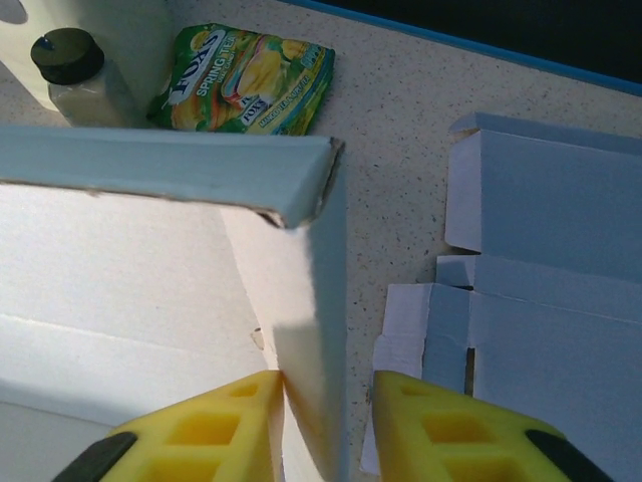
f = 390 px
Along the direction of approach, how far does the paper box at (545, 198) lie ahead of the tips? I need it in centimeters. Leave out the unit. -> 23.7
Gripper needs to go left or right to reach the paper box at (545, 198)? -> right
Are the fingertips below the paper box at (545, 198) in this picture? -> yes
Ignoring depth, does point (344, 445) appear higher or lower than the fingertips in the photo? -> lower
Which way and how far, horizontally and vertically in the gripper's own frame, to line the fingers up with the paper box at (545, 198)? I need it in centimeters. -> right 18.1, down 3.5
